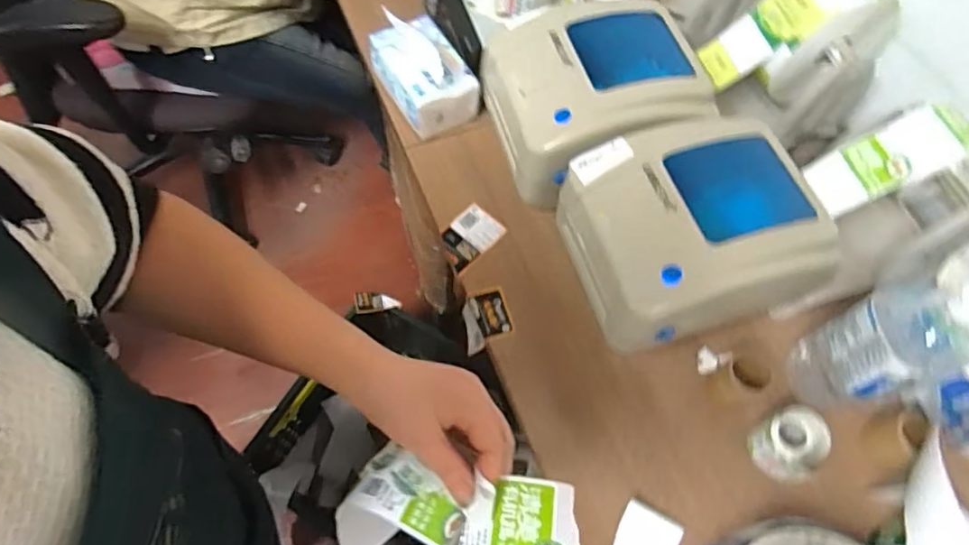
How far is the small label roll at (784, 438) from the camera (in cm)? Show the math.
Edge pixels: (747, 443), (832, 443)
Actual size ≈ 8.6 cm
Size in the image = 832 − 747 = 85 px
Focal length ≈ 580 px
Depth = focal length × actual size / size in the image = 580 × 8.6 / 85 = 58.7 cm
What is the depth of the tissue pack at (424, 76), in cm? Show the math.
Edge pixels: (385, 13), (467, 124)
Actual size ≈ 18.9 cm
Size in the image = √((467 − 385)² + (124 − 13)²) = 138 px
Depth = focal length × actual size / size in the image = 580 × 18.9 / 138 = 79.4 cm
